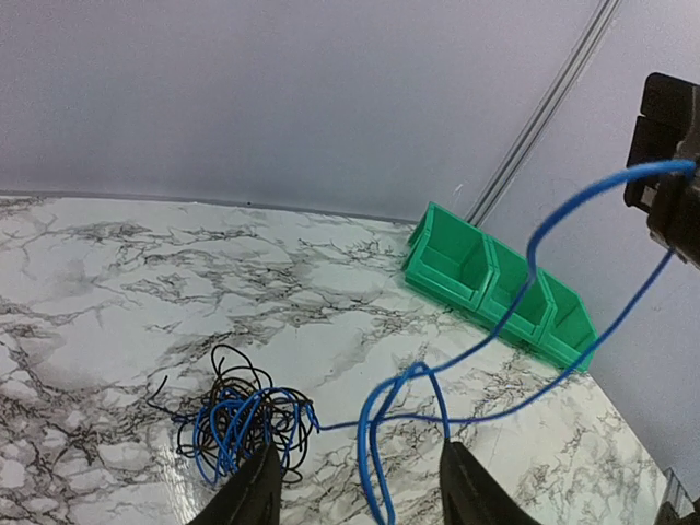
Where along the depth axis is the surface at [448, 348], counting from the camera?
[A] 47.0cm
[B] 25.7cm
[A]
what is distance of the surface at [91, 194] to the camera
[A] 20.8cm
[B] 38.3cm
[B]
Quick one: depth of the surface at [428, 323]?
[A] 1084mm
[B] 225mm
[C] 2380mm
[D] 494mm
[D]
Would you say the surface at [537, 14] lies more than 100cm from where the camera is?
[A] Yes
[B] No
[B]
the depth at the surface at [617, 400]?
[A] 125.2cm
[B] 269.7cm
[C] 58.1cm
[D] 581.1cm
[C]
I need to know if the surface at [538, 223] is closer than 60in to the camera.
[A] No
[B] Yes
[B]
